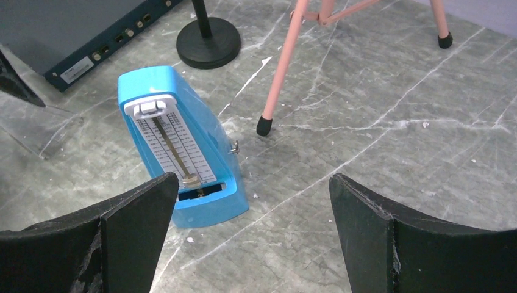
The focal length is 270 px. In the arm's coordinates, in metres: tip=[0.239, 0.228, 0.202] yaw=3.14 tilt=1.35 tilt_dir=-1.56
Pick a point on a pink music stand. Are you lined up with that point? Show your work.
Pink music stand: pixel (325, 18)
Spot straight below the gripper: (265, 235)
Error right in the picture ≈ 0.097 m
Error up in the picture ≈ 0.317 m
Picture right, in the arm's axes = (cos(yaw), sin(yaw)) = (cos(3.14), sin(3.14)) = (-1.000, 0.002)
Picture up, in the arm's axes = (-sin(yaw), cos(yaw)) = (-0.002, -1.000)
Move = error right × picture right + error up × picture up = 0.097 × (-1.000, 0.002) + 0.317 × (-0.002, -1.000) = (-0.098, -0.317) m
Goal = tip + move = (0.239, 0.228) + (-0.098, -0.317) = (0.141, -0.089) m
Length of the move = √((-0.098)² + (-0.317)²) = 0.332 m
Lined up (within 0.02 m)? 0.332 ≥ 0.02, so no
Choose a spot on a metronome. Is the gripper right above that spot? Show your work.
Metronome: pixel (185, 148)
Spot straight below the gripper: (265, 235)
Error right in the picture ≈ -0.060 m
Error up in the picture ≈ 0.046 m
Picture right, in the arm's axes = (cos(yaw), sin(yaw)) = (cos(3.14), sin(3.14)) = (-1.000, 0.002)
Picture up, in the arm's axes = (-sin(yaw), cos(yaw)) = (-0.002, -1.000)
Move = error right × picture right + error up × picture up = -0.060 × (-1.000, 0.002) + 0.046 × (-0.002, -1.000) = (0.060, -0.046) m
Goal = tip + move = (0.239, 0.228) + (0.060, -0.046) = (0.299, 0.182) m
Length of the move = √(0.060² + (-0.046)²) = 0.076 m
Lined up (within 0.02 m)? 0.076 ≥ 0.02, so no
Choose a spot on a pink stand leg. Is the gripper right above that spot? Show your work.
Pink stand leg: pixel (264, 124)
Spot straight below the gripper: (265, 235)
Error right in the picture ≈ 0.001 m
Error up in the picture ≈ 0.141 m
Picture right, in the arm's axes = (cos(yaw), sin(yaw)) = (cos(3.14), sin(3.14)) = (-1.000, 0.002)
Picture up, in the arm's axes = (-sin(yaw), cos(yaw)) = (-0.002, -1.000)
Move = error right × picture right + error up × picture up = 0.001 × (-1.000, 0.002) + 0.141 × (-0.002, -1.000) = (-0.001, -0.141) m
Goal = tip + move = (0.239, 0.228) + (-0.001, -0.141) = (0.238, 0.087) m
Length of the move = √((-0.001)² + (-0.141)²) = 0.141 m
Lined up (within 0.02 m)? 0.141 ≥ 0.02, so no
